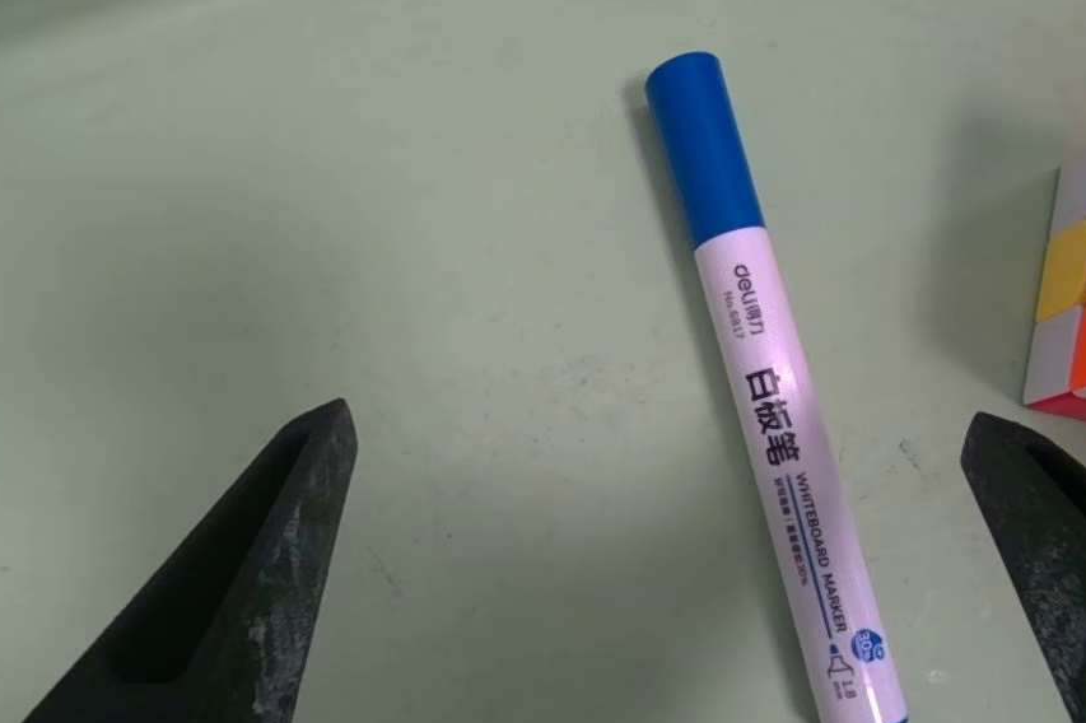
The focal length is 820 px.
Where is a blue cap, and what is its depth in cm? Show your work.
Position in the image: (688, 96)
Endpoints: (676, 58), (730, 230)
Size in pixels = √((730 − 676)² + (230 − 58)²) = 180 px
Physical size ≈ 3.8 cm
Distance = focal length × physical size ÷ size in pixels = 820 × 3.8 ÷ 180 = 17.3 cm
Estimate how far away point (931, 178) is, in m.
0.179
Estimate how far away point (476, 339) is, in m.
0.176
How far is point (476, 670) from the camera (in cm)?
16.9
